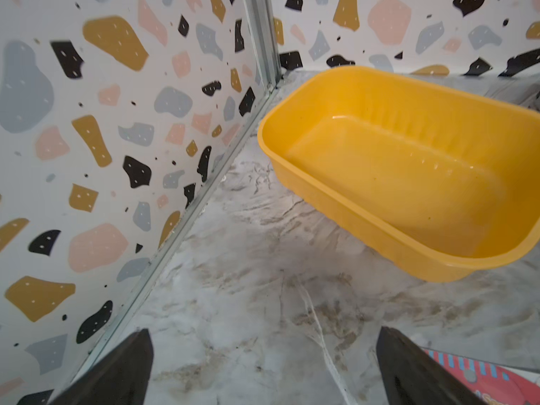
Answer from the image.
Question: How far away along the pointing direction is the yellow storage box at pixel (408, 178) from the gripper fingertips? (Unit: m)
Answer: 0.187 m

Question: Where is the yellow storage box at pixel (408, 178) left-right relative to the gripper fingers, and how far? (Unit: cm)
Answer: right by 15.8 cm

